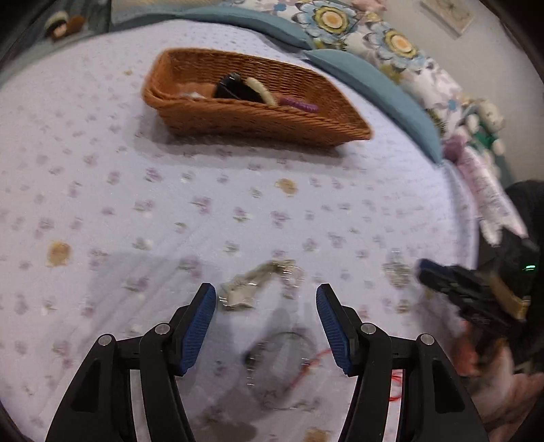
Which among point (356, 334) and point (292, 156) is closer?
point (356, 334)

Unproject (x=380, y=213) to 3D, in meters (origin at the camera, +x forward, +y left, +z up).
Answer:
(0.257, -0.155, 0.026)

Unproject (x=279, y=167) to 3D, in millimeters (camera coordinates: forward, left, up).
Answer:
(224, -14, 72)

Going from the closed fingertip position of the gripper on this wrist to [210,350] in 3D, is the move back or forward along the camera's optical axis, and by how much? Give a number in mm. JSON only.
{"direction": "back", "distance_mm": 18}

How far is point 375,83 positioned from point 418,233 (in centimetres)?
58.8

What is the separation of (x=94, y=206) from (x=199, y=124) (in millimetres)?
128

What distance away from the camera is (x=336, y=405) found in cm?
11.5

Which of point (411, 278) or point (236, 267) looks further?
point (411, 278)

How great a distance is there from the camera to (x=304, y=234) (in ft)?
0.625

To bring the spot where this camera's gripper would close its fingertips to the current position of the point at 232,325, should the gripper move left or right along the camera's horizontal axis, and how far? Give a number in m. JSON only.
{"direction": "left", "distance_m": 0.023}

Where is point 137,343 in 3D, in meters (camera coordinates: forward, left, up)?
(0.065, 0.053, -0.045)

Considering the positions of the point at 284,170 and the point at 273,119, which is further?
the point at 284,170

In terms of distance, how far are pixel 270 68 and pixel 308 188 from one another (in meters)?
0.233

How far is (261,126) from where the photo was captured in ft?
0.686

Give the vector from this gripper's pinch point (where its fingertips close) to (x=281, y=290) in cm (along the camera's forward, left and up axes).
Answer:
(2.2, -1.1, -0.8)

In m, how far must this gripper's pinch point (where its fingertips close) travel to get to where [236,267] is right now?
0.030

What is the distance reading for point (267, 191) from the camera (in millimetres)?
199

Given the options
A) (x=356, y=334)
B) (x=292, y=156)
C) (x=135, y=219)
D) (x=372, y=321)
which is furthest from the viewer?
(x=292, y=156)

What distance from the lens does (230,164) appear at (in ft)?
0.653

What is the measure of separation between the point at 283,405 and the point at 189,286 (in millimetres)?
105

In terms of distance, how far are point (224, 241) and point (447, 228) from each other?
0.516 metres

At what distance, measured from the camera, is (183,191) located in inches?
6.36

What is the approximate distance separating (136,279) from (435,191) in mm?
679

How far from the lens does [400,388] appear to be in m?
0.136

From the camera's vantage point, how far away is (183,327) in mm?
75

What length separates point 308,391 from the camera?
0.116m

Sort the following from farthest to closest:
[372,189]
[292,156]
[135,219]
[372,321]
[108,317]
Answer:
[372,189]
[292,156]
[372,321]
[135,219]
[108,317]
